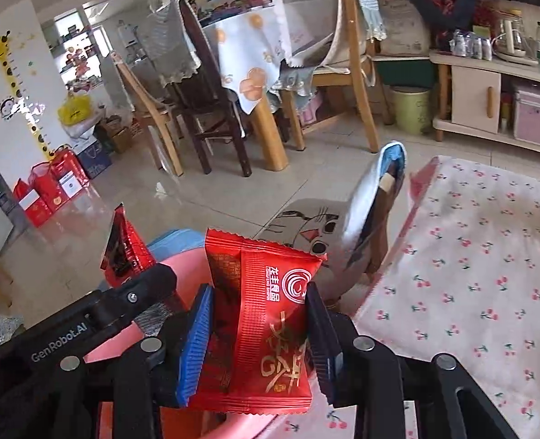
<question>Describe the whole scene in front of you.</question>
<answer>Your black gripper is at a shiny red packet, above a pinkish-red container beside a table with a patterned white cover. Behind it is a room with a pale tiled floor, wooden chairs with cloths draped over them, and a low cabinet against the far side. Red bags and other items sit on the floor at the left.</answer>
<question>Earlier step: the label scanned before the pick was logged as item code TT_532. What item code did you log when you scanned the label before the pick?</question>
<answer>TT_532</answer>
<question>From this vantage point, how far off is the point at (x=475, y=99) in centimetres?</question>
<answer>Around 90.9 cm.</answer>
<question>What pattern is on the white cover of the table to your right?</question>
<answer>Small scattered pink floral-like motifs</answer>
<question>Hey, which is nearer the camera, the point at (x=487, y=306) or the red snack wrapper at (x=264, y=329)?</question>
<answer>The red snack wrapper is the nearer one.</answer>
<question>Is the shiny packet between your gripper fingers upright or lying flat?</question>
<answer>The packet is being held upright.</answer>
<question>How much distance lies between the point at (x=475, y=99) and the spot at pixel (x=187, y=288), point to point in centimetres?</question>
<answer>They're about 132.1 cm apart.</answer>
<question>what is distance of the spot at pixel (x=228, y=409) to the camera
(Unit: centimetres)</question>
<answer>I'd say 8.8 cm.</answer>
